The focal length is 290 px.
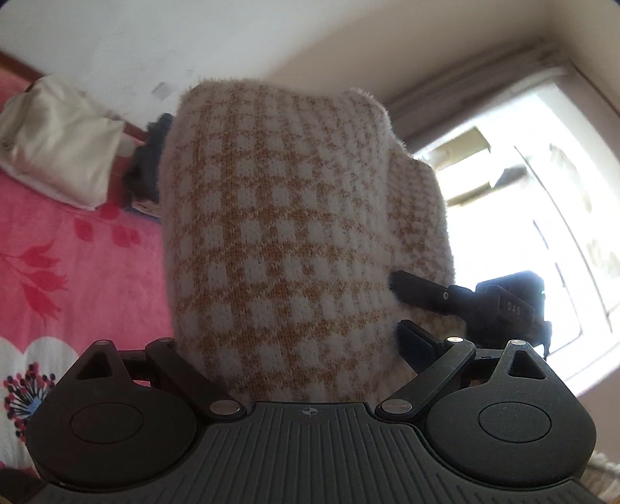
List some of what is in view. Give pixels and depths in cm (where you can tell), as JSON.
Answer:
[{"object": "pink floral blanket", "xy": [76, 279], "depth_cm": 38.9}, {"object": "white wall", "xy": [116, 47], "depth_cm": 79.7}, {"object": "cream pillow", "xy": [58, 156]}, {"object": "sweater", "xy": [278, 248]}, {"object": "bright window", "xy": [523, 194]}]

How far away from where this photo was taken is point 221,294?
9.5 cm

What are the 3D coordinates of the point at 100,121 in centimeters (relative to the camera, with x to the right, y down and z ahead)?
(-45.1, -28.8, 45.3)

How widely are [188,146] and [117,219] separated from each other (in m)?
0.56

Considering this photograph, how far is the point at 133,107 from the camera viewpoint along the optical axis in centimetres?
112.1

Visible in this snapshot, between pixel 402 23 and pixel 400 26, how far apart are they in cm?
1.7

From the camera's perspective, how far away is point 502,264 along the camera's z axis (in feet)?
8.34

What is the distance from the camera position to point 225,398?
6.7 centimetres

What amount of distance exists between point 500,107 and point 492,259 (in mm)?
1869

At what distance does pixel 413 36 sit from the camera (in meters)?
1.15

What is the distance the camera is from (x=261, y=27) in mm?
981

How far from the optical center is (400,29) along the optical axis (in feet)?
3.62

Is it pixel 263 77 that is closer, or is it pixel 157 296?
pixel 157 296

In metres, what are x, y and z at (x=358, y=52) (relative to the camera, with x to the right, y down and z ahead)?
(0.243, -1.044, 1.211)

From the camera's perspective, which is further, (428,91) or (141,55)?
(428,91)

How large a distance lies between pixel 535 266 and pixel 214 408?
3.38 m

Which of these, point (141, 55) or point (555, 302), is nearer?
point (141, 55)

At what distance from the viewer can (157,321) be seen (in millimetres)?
517
